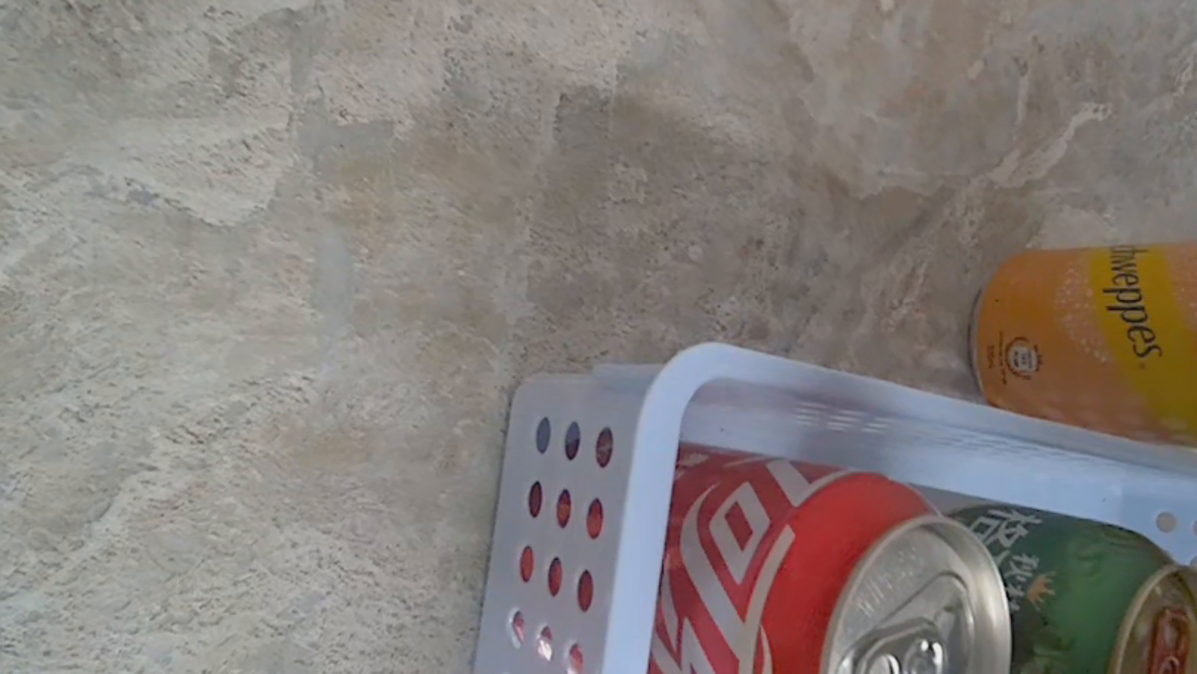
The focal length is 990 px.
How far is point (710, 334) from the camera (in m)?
0.301
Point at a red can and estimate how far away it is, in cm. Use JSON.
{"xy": [831, 645], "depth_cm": 17.0}
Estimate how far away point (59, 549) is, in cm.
20.3
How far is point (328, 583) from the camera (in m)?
0.235
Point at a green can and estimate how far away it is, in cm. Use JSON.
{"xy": [1116, 620], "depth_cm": 22.6}
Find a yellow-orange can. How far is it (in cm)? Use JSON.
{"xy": [1185, 342], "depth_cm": 30.4}
